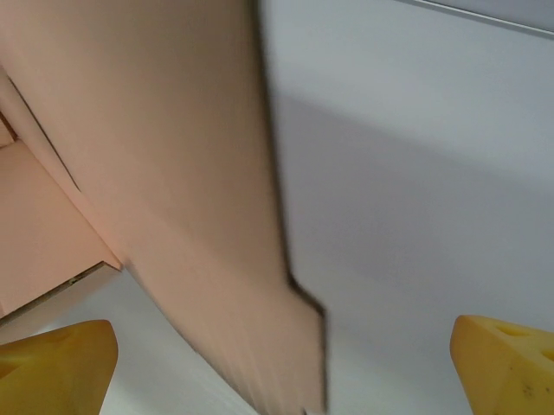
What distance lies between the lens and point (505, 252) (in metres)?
0.262

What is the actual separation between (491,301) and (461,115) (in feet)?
0.598

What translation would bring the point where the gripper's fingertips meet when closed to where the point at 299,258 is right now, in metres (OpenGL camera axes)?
(0.015, -0.006, -0.176)

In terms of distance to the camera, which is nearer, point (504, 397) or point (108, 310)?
point (504, 397)

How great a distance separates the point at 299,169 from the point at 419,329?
0.164 meters

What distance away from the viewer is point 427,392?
0.722 ft

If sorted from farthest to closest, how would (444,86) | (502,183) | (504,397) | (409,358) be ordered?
1. (444,86)
2. (502,183)
3. (409,358)
4. (504,397)

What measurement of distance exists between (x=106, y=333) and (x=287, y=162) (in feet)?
0.800

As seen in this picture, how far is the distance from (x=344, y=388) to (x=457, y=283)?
114 mm

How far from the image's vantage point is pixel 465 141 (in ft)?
1.034

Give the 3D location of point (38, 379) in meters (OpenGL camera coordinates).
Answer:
(-0.048, -0.034, -0.066)

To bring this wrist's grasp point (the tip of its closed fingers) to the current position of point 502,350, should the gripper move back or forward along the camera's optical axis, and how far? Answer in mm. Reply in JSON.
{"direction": "back", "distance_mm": 19}

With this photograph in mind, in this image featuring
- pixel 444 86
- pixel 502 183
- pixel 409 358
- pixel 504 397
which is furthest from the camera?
pixel 444 86

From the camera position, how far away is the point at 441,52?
0.375 metres

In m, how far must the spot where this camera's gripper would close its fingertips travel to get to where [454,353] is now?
0.049

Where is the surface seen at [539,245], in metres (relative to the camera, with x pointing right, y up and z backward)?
(0.205, -0.031, -0.263)

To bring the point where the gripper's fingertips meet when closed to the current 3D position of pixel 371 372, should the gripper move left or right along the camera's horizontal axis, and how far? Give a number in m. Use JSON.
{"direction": "right", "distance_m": 0.062}

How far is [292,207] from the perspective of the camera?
29.3cm

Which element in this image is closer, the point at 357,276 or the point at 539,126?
the point at 357,276

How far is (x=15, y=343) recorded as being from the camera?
0.076m

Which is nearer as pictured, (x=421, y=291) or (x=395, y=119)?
(x=421, y=291)

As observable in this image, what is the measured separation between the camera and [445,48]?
1.238 feet

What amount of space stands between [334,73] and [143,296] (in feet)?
0.965

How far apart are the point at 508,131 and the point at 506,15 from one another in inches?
6.68

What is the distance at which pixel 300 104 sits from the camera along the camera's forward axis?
13.78 inches

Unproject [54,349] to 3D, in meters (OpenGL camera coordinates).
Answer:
(-0.049, -0.032, -0.073)

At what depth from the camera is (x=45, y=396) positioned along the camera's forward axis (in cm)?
6.8
